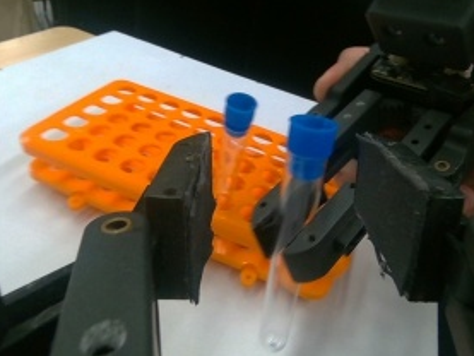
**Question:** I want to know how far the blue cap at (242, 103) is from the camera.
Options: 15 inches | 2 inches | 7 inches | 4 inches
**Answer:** 7 inches

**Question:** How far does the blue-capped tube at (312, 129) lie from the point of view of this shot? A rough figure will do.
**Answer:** 5 inches

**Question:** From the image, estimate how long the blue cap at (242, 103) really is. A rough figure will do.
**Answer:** 1 inch

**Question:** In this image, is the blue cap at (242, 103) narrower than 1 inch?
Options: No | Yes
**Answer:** Yes

